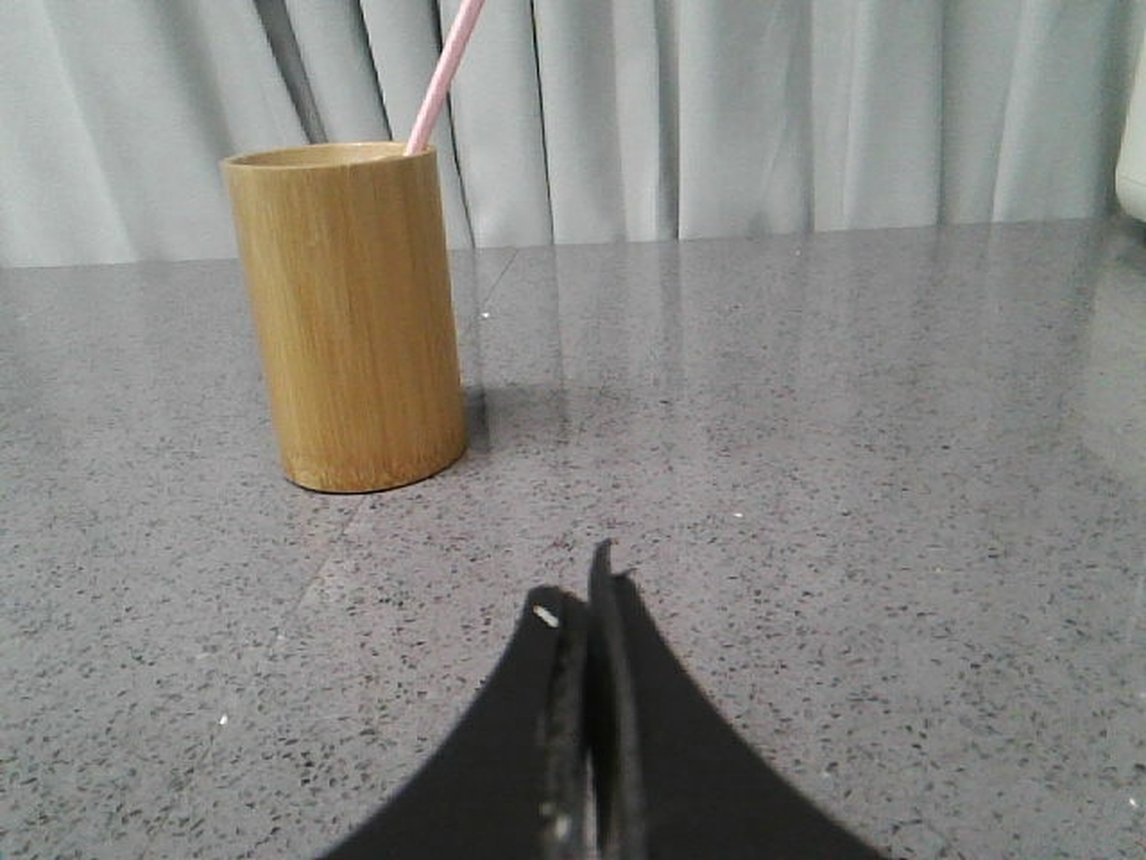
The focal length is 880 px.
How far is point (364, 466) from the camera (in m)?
0.356
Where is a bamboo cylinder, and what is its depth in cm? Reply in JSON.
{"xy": [350, 316], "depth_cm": 33.1}
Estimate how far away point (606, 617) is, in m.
0.101
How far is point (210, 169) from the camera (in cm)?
76.8
